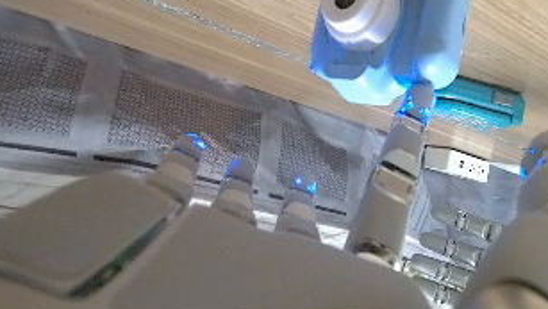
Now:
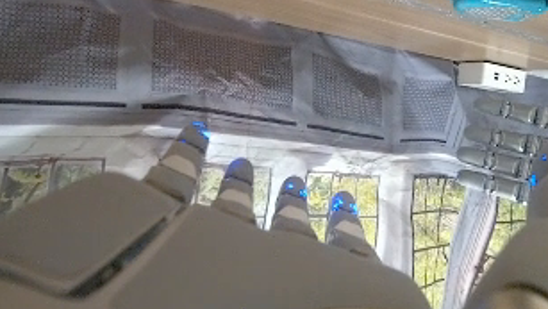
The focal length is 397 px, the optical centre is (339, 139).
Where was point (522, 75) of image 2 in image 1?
[485, 165]
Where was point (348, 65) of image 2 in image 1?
[318, 136]
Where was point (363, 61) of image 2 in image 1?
[333, 134]
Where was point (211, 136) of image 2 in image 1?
hidden
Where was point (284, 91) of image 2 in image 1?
[249, 157]
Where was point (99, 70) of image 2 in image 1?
[53, 115]
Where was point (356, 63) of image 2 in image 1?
[326, 135]
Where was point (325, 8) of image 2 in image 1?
[300, 83]
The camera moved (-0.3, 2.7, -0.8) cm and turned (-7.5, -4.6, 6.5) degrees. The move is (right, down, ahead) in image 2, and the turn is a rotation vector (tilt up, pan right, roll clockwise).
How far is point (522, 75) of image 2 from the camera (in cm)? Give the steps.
Same point in image 1: (485, 165)
Lens distortion: small, but non-square pixels can throw off triangulation
Estimated depth ≈ 87.3 cm
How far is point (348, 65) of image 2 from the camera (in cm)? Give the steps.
Same point in image 1: (318, 136)
Lens distortion: small, but non-square pixels can throw off triangulation
Estimated depth ≈ 72.3 cm
